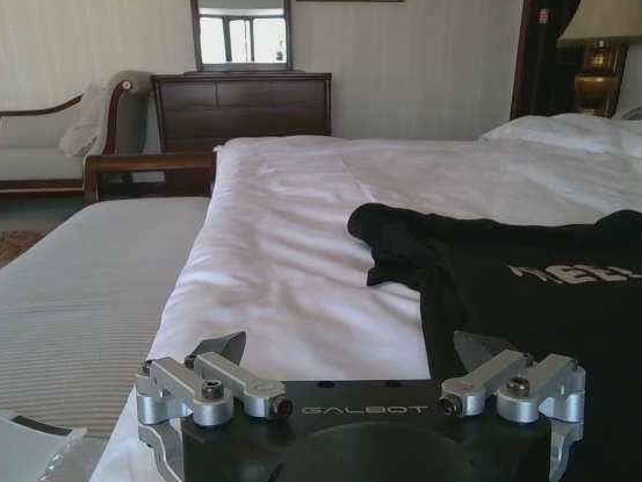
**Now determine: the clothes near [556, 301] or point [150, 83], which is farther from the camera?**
point [150, 83]

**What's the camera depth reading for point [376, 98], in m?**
3.57

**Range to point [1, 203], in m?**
3.28

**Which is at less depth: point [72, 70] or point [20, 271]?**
point [20, 271]

